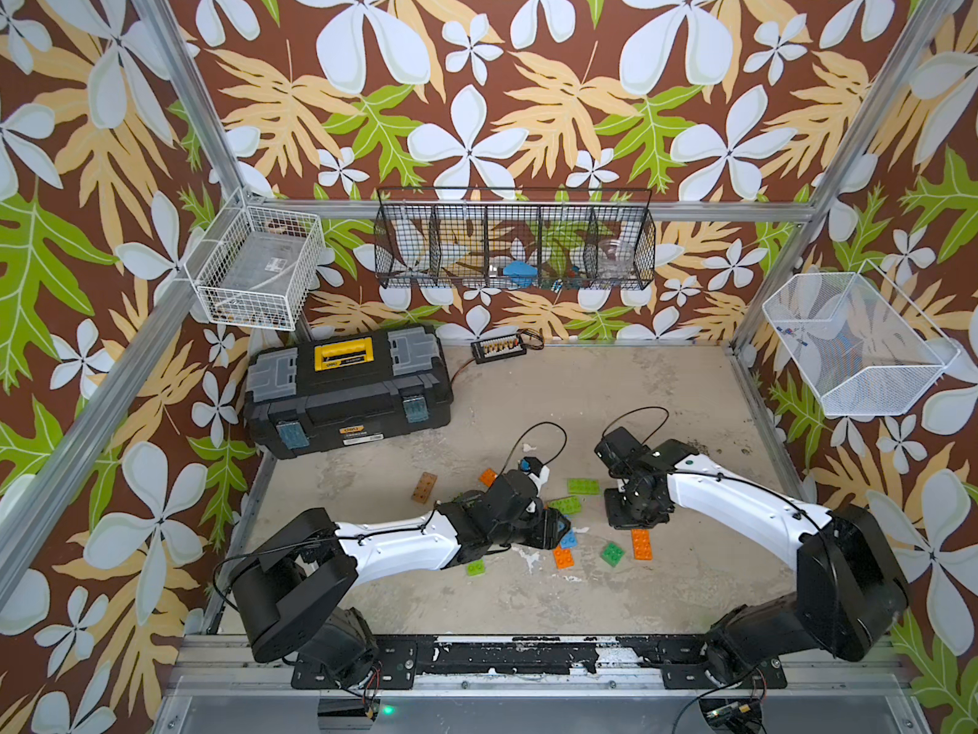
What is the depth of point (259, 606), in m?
0.443
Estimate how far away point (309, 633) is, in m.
0.459
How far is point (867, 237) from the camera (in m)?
0.835
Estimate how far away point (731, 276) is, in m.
1.108
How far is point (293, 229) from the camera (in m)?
0.953
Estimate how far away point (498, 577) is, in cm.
85.4
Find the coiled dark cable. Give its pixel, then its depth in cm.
(519, 332), 123.8 cm
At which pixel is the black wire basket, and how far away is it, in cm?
(470, 237), 100.8 cm
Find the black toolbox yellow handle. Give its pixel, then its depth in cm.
(319, 394), 90.4 cm
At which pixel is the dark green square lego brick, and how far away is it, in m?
(611, 554), 0.863 m
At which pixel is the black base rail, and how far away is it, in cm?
(695, 662), 75.8 cm
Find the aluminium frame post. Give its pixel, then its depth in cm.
(802, 244), 100.3 cm
